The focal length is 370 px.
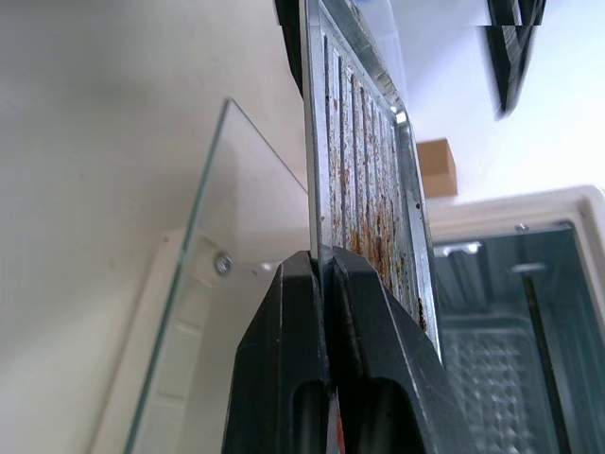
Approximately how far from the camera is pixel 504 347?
0.342 m

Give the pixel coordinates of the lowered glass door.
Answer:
(203,274)

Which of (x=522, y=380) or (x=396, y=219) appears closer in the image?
(x=396, y=219)

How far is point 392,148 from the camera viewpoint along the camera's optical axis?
0.718 feet

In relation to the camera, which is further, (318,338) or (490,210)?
(490,210)

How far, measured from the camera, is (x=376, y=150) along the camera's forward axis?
183 millimetres

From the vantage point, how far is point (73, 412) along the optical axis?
0.137 m

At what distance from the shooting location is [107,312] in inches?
6.15

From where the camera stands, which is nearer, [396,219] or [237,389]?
[237,389]

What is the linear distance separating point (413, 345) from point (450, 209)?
0.207 m

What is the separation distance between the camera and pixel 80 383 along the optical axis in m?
0.141

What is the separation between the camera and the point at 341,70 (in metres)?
0.156

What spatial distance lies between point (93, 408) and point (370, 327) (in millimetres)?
132

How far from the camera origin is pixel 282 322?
67mm

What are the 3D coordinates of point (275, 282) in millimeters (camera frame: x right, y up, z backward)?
(-5, -12, -78)

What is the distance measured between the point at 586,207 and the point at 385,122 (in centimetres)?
12.4

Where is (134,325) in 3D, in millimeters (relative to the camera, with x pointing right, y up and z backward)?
(-73, -44, -165)

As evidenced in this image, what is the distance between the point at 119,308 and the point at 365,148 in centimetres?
12.9
